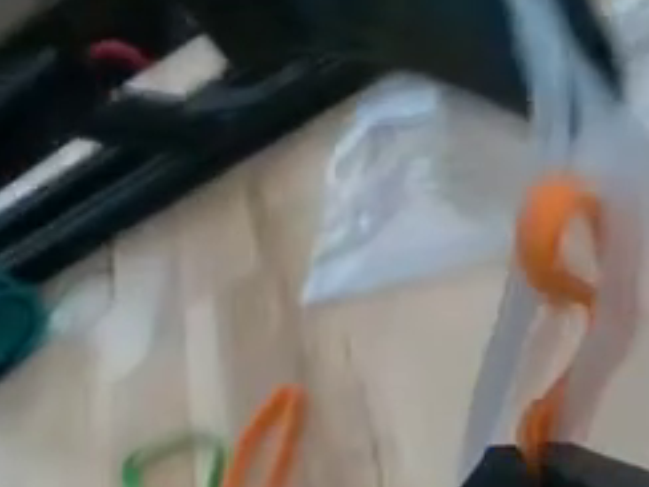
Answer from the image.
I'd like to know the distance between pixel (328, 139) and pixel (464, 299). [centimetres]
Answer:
I'd say 16.3 centimetres.
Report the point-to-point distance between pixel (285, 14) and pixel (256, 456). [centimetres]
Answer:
Just about 23.3 centimetres.
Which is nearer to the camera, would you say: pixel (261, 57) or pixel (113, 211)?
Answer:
I'd say pixel (261, 57).
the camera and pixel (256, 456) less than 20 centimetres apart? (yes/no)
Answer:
No.
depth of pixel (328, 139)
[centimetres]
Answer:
The depth is 47.7 centimetres.
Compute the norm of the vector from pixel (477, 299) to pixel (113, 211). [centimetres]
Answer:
Straight line: 25.8 centimetres.
